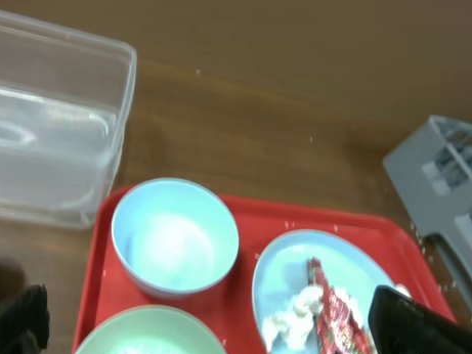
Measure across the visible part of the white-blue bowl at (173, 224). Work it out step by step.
Physical size ≈ 11.5 cm
Edges: (121, 262), (228, 209)
Apparent size = sqrt((228 - 121)^2 + (262 - 209)^2) = 119 px
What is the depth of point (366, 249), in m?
0.426
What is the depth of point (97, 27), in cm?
53.3
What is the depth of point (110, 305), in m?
0.289
